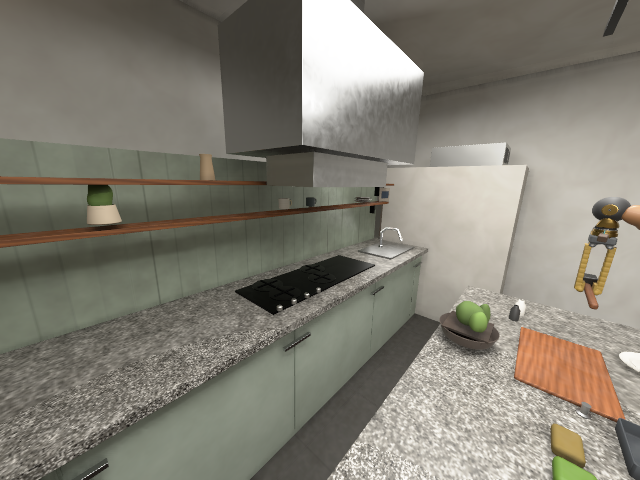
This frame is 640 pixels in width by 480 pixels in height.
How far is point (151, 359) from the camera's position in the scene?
109.8cm

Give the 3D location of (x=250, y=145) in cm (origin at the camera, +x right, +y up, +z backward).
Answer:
(-36.5, 49.6, -126.9)

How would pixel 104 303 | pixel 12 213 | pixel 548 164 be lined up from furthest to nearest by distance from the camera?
pixel 548 164
pixel 104 303
pixel 12 213

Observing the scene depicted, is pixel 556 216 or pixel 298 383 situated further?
pixel 556 216

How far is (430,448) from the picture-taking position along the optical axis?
780mm

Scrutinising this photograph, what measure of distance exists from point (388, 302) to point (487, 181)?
1.664 metres

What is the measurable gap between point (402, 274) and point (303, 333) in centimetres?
158.2

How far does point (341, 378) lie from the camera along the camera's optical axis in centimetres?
209.6

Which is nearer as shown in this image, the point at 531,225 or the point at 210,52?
the point at 210,52

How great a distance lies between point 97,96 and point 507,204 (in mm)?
3493

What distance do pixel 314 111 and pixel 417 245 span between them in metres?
2.583

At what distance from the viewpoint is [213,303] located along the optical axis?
160.6 cm

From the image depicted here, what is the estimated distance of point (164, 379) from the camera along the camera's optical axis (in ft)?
3.248

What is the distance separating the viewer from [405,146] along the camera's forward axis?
1765mm

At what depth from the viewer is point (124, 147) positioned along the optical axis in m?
1.628

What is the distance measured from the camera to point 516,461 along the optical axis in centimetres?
74.8

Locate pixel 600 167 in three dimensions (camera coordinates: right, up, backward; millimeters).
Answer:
(2893, 748, -2495)

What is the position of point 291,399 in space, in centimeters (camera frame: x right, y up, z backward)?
(-19.1, -107.0, -162.3)

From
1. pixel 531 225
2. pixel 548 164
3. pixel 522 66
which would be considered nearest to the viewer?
pixel 522 66

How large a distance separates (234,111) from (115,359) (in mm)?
1340

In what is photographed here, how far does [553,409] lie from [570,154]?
294.3 centimetres

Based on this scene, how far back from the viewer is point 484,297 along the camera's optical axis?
1837 mm

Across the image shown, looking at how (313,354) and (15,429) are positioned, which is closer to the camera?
(15,429)
